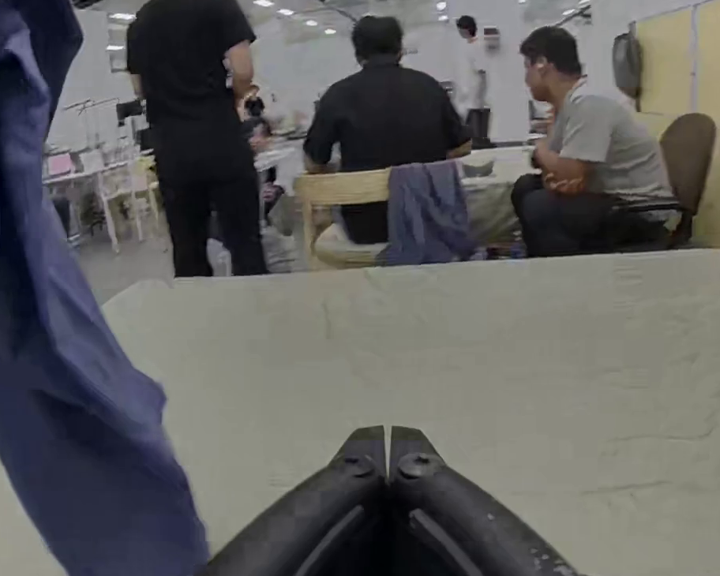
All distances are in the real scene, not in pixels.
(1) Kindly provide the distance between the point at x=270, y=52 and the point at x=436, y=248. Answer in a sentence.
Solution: A straight line from the point at x=270, y=52 to the point at x=436, y=248 would be 7.48 m long.
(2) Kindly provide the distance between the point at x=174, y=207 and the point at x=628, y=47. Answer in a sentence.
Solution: A straight line from the point at x=174, y=207 to the point at x=628, y=47 would be 2.97 m long.
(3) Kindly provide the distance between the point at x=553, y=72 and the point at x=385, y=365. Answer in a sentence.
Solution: A straight line from the point at x=553, y=72 to the point at x=385, y=365 would be 1.15 m long.
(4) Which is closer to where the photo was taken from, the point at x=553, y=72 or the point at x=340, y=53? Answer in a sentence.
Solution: Looking at the point at x=553, y=72 and the point at x=340, y=53, the camera sits closer to the point at x=553, y=72.
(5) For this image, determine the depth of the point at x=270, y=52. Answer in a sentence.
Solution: In camera coordinates, the point at x=270, y=52 has a depth of 7.29 m.
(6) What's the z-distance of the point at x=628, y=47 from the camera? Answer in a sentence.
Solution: Relative to the camera, the point at x=628, y=47 sits at a depth of 2.39 m.
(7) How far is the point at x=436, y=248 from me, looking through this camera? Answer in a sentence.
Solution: The point at x=436, y=248 sits 1.34 m from the camera.
